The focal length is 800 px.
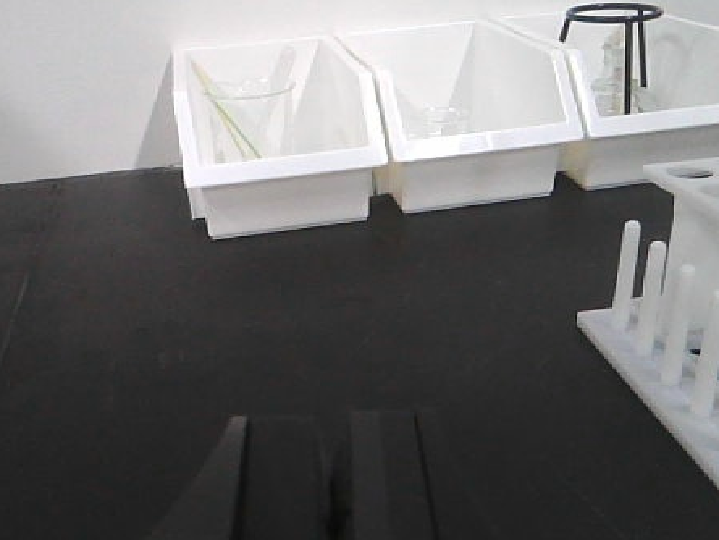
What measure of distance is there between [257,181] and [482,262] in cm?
17.9

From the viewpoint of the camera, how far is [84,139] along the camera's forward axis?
0.794 metres

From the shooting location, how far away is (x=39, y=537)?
13.96 inches

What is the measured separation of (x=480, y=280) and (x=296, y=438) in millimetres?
458

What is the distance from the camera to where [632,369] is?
1.444 feet

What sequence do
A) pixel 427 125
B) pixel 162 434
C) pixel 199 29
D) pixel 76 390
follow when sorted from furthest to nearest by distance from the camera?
pixel 427 125 → pixel 199 29 → pixel 76 390 → pixel 162 434

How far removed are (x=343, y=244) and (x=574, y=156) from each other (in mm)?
226

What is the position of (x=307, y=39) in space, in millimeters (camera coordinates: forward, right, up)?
(791, -51, 229)

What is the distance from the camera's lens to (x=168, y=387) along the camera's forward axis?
1.499 feet

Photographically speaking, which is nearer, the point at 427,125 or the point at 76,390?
the point at 76,390

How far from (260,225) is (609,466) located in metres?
0.352

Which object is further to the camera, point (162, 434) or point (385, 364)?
point (385, 364)

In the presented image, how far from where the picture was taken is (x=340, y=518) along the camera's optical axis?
0.301ft

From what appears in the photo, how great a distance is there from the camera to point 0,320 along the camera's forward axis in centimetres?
53.6

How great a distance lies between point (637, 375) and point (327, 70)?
0.441 m

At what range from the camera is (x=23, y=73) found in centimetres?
75.3

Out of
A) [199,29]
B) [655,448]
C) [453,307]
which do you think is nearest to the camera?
[655,448]

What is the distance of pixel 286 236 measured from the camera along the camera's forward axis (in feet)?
2.091

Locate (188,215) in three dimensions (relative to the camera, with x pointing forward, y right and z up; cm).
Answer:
(68.8, -14.9, 4.7)

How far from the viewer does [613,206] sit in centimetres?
66.1

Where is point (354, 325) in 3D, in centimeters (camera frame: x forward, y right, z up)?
(50.9, -0.3, -3.6)

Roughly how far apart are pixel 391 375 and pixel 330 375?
0.117 feet

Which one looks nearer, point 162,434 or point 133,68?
point 162,434
